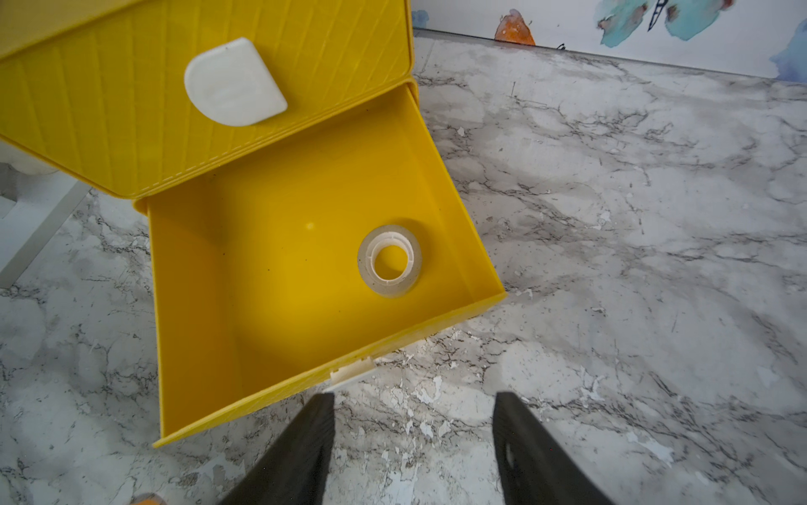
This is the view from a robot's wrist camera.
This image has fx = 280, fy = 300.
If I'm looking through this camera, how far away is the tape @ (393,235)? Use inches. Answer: 8.0 inches.
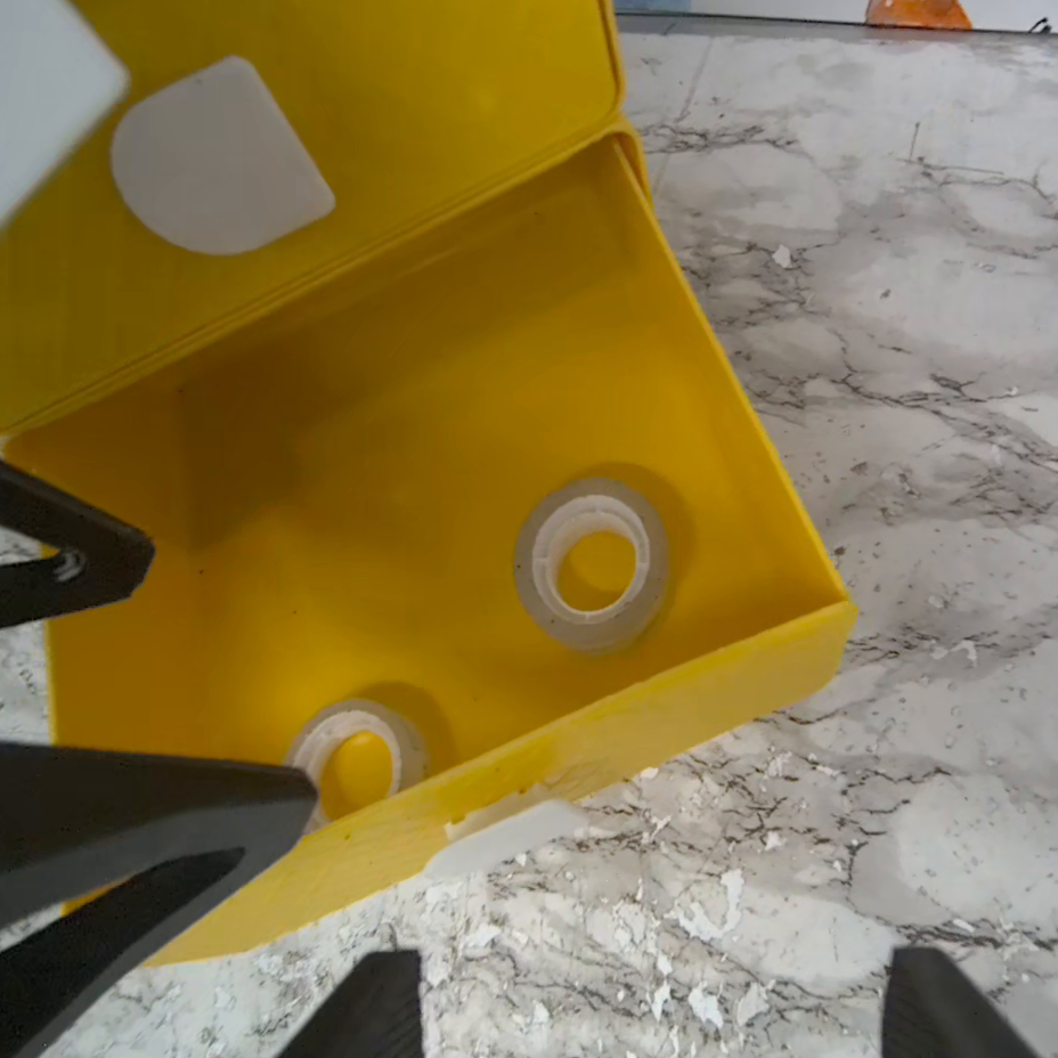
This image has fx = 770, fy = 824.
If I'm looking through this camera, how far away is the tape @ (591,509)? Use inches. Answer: 8.9 inches.
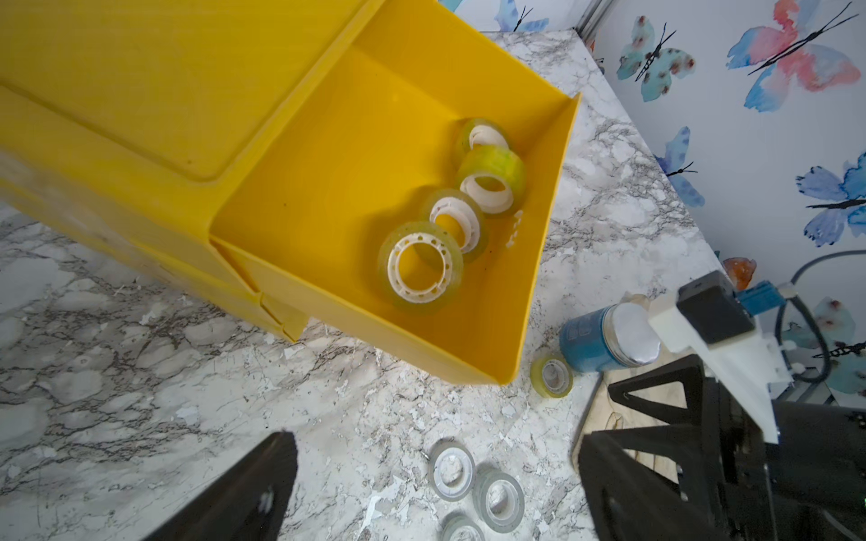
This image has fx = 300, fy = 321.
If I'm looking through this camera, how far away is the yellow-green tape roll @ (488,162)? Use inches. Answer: 7.3 inches.
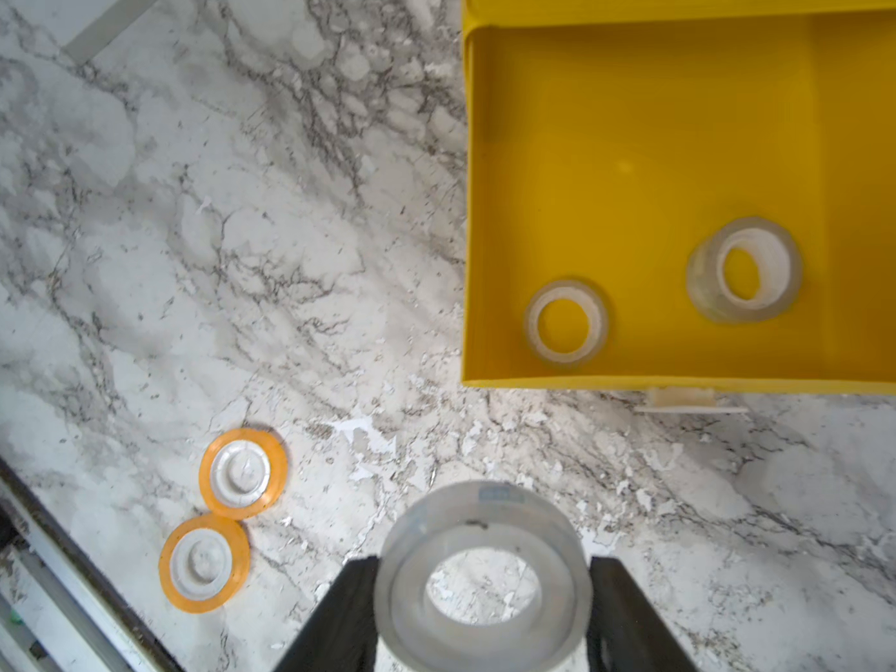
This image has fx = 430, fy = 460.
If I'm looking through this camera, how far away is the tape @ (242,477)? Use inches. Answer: 11.2 inches.
